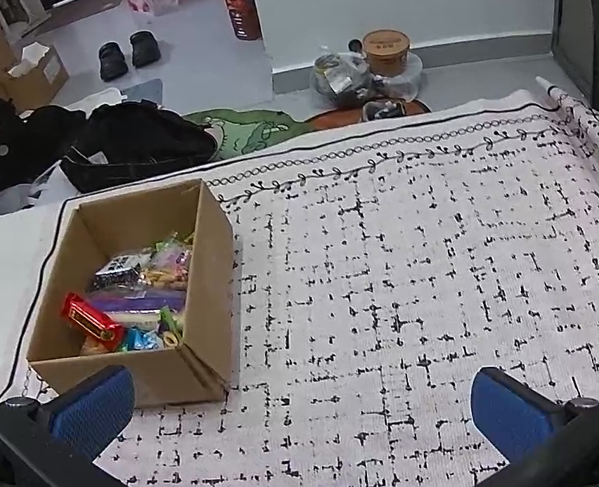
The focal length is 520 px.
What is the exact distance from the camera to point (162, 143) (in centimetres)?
128.0

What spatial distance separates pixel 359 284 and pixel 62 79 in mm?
1983

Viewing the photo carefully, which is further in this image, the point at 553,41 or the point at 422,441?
the point at 553,41

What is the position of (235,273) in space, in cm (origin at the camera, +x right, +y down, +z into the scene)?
(-6.6, 3.0, 54.1)

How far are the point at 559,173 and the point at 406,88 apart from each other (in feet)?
3.152

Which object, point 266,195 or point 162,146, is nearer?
point 266,195

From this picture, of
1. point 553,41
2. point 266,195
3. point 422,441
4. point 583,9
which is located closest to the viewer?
point 422,441

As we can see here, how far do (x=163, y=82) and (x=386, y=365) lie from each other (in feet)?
5.341

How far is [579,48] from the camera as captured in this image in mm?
1298

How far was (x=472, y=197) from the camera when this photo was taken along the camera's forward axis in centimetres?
51.8

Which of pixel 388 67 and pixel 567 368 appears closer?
pixel 567 368

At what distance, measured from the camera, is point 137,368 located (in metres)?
0.389

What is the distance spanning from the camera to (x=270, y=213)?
0.585 meters

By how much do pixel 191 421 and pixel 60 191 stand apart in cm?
99.5

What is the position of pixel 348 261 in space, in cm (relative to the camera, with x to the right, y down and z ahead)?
(4.8, 1.7, 51.5)

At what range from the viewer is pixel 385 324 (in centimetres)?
45.6

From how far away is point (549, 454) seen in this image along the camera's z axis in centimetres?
7.0

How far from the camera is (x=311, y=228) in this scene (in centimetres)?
55.6

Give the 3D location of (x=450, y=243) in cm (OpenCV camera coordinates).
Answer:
(14.6, 0.0, 49.5)

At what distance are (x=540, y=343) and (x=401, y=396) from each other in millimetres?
125

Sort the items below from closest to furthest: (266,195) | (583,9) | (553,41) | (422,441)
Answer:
(422,441) → (266,195) → (583,9) → (553,41)

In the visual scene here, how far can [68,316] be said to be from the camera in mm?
446

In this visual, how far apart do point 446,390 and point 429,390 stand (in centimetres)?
1.4
